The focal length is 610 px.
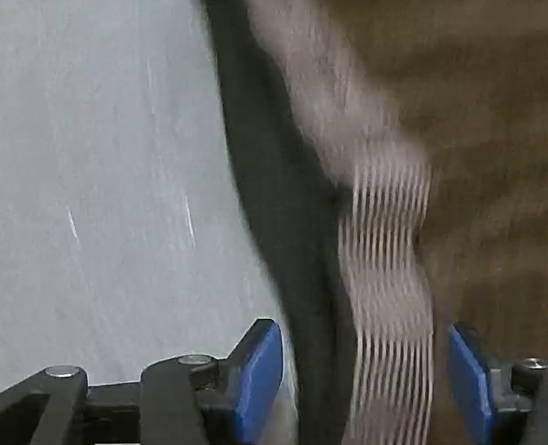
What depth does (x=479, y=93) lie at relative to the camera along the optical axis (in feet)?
0.874

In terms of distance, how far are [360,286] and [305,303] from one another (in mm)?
24

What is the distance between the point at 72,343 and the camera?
0.825 feet

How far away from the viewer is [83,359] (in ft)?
0.818

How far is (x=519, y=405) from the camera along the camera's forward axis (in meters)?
0.095

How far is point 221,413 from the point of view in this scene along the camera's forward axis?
0.097 m

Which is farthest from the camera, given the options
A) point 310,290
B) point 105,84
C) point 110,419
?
point 105,84

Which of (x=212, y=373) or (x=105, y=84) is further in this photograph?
(x=105, y=84)

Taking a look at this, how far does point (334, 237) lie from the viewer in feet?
0.790

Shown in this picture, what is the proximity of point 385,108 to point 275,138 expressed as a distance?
51 mm

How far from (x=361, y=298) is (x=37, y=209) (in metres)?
0.154

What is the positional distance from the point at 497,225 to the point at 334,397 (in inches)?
3.94

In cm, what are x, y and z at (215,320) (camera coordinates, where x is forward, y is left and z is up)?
(25.3, 2.5, -4.1)

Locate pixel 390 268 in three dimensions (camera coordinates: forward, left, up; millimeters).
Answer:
(236, -45, -18)

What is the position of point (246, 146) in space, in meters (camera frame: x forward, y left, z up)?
(0.264, 0.012, 0.033)

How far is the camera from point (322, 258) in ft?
0.792

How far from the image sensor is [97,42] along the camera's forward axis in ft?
0.985

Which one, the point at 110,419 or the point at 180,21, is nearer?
the point at 110,419

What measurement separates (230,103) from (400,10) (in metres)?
0.095

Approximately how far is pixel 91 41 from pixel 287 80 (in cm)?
11.5

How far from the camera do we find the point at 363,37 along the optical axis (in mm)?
273

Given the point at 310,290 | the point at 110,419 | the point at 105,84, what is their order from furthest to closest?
the point at 105,84 → the point at 310,290 → the point at 110,419

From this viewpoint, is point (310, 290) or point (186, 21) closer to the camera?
point (310, 290)
